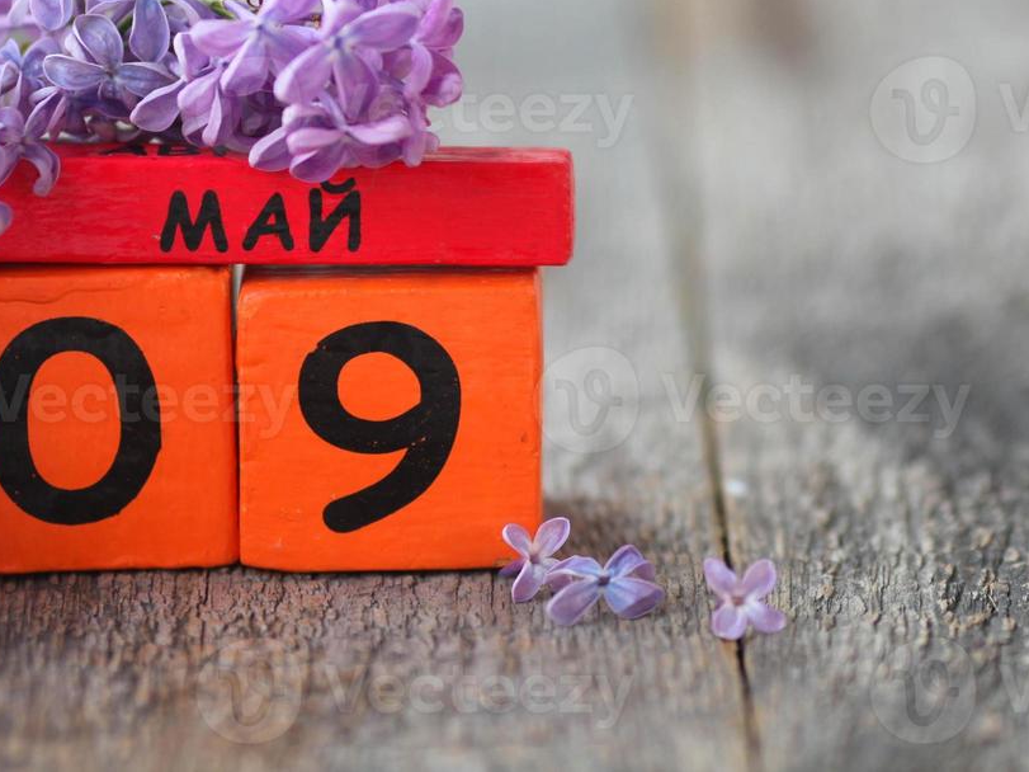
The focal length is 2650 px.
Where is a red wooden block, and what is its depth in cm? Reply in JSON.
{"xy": [289, 211], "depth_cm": 43.7}
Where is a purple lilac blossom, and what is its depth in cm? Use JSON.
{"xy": [605, 585], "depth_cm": 43.9}
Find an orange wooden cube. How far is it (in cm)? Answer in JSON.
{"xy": [85, 420], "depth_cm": 44.3}
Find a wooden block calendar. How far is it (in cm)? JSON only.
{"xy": [248, 370], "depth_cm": 44.2}
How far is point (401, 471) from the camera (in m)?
0.448
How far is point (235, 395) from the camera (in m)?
0.445
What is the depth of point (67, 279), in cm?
43.8
